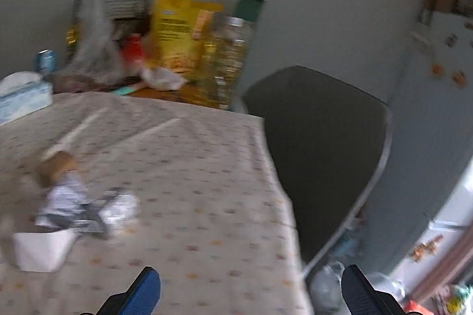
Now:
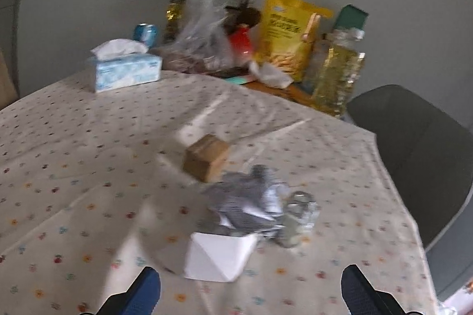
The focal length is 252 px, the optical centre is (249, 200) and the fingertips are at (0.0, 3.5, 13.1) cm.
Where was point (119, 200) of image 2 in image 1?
out of view
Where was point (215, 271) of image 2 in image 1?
[37, 263]
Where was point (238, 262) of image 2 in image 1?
[55, 255]
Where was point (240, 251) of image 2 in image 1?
[54, 245]
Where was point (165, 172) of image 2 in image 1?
[24, 190]
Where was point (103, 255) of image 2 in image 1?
out of view
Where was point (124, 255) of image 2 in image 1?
out of view
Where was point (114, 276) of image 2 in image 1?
out of view
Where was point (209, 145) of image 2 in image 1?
[56, 160]
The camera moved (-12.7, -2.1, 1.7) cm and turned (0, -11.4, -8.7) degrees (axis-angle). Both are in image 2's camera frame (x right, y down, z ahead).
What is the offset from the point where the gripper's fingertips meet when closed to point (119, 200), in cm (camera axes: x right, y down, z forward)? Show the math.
Same point in image 1: out of view, so can't triangulate
Depth by eye ≈ 20.0 cm
Right of the camera ≈ -11.4 cm
Down from the camera ≈ 0.0 cm
From the fingertips = (right, down, depth) − fingertips = (-11.4, 0.0, 20.0) − (0.0, 3.5, 13.1) = (-11.4, -3.5, 6.9) cm
Between the fingers? no
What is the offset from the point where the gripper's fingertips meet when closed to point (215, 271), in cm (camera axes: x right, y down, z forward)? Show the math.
Same point in image 1: (37, 263)
Lens distortion: too large to triangulate
Depth by eye ≈ 16.7 cm
Right of the camera ≈ -2.4 cm
Down from the camera ≈ 4.9 cm
From the fingertips = (right, down, depth) − fingertips = (-2.4, 4.9, 16.7) − (0.0, 3.5, 13.1) = (-2.4, 1.4, 3.6) cm
Between the fingers? no
